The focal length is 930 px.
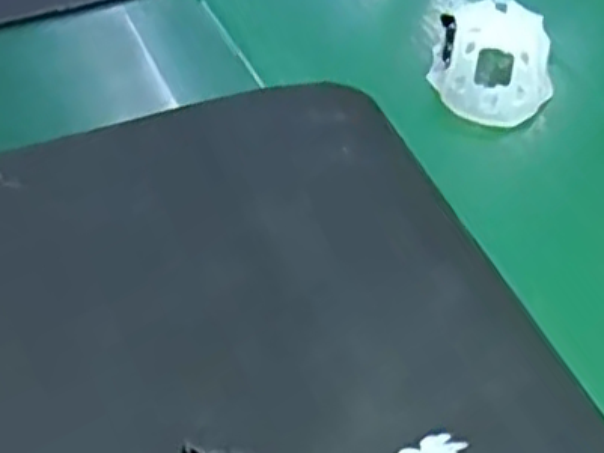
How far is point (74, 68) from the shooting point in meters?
0.59

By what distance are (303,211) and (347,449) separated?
0.411 feet

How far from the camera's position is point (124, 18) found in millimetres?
598

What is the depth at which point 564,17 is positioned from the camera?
4.437 ft

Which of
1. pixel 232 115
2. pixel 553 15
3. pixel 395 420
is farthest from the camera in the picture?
pixel 553 15

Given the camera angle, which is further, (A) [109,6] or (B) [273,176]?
(A) [109,6]

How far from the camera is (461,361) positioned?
0.41 meters

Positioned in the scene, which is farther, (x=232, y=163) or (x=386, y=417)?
(x=232, y=163)

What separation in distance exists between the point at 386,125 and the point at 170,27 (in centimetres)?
18.4

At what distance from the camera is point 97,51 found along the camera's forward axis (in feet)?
1.95

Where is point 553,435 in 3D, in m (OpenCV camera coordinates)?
(0.098, 0.082, 0.377)

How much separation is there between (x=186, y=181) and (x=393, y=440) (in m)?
0.17

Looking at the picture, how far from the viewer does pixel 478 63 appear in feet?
1.77

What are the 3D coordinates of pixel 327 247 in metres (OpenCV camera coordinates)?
(0.012, 0.010, 0.442)

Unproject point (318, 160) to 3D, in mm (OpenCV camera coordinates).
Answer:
(8, -35, 484)

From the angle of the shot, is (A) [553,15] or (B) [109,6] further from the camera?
(A) [553,15]

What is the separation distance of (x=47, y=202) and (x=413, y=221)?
186mm

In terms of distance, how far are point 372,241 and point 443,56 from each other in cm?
16.1

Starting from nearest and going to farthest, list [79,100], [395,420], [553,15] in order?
[395,420] → [79,100] → [553,15]

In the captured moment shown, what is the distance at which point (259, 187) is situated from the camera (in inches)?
18.00

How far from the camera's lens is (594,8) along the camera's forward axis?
1.34m

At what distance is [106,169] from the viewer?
0.48m

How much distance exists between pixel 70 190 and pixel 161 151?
0.05 metres
